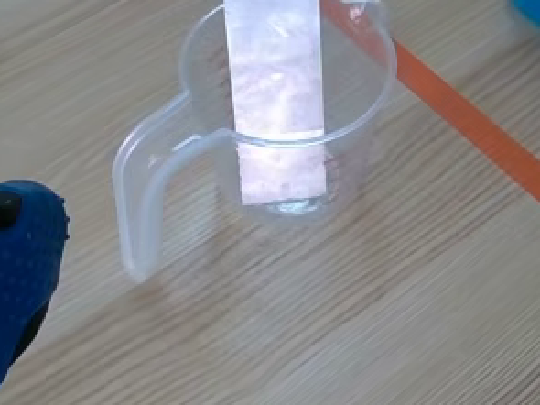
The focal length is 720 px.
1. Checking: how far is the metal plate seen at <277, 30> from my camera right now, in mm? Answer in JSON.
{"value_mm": 319}
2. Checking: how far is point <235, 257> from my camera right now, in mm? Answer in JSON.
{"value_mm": 349}
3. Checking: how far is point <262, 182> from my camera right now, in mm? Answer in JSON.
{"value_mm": 315}
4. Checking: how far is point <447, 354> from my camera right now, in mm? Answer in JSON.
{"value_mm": 318}
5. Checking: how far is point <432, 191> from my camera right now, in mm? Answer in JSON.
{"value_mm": 365}
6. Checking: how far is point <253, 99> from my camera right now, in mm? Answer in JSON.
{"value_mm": 330}
